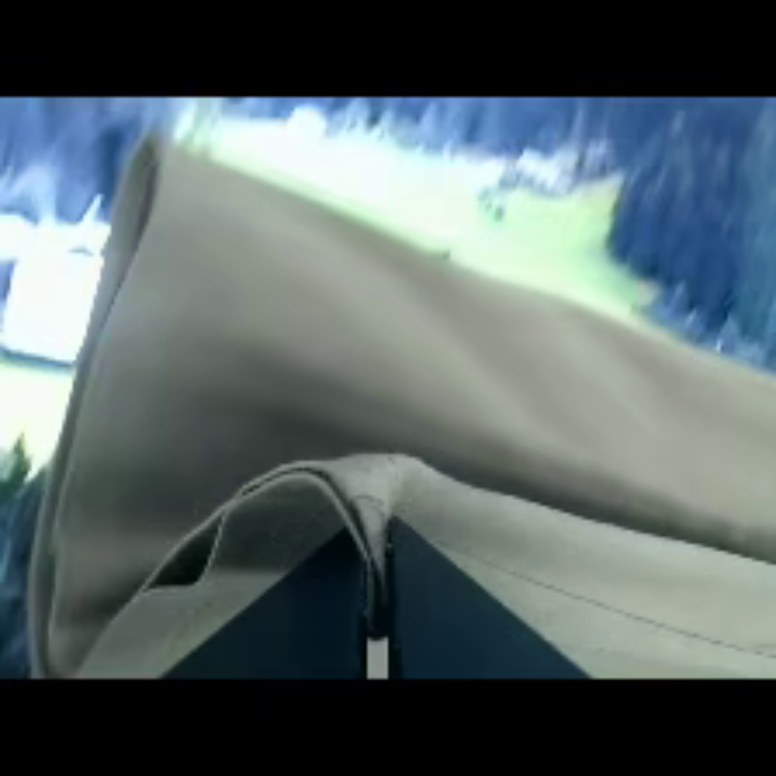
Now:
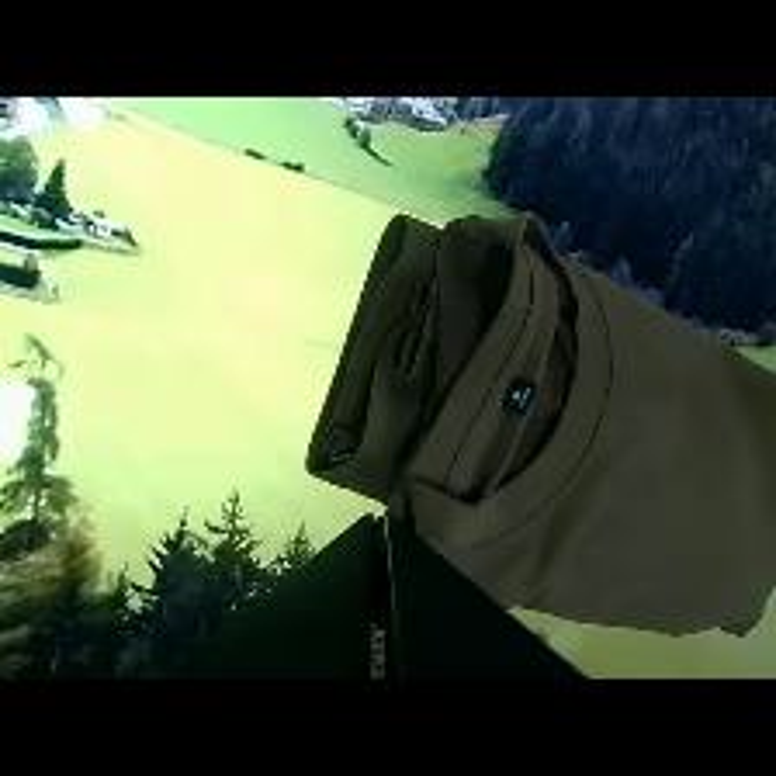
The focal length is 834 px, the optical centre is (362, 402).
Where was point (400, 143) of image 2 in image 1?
[517, 211]
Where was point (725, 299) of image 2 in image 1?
out of view
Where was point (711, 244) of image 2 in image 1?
out of view
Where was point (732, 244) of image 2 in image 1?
out of view
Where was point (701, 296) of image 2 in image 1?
out of view
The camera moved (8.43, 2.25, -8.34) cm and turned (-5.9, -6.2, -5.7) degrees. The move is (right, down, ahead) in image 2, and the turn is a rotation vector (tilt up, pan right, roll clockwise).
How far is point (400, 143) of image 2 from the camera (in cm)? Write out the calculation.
Match in image 1: (517, 211)
Lens distortion: small
Without the rotation = (517, 211) rotated by (5.9, 6.2, 5.7) degrees = (643, 133)
Disparity in x = 643 − 400 = 243 px
Pixels from centre = 643 − 362 = 281 px
Depth = (focal length × move right − pixels from centre × move ahead) ÷ disparity = (834 × 8.43 − 281 × (-8.34)) ÷ 243 = (7030.62 − (-2343.54)) ÷ 243 = 9374.16 ÷ 243 = 38.6 cm
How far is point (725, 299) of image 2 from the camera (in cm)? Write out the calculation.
Match in image 1: out of view, so can't triangulate
Depth by eye ≈ 49.4 cm
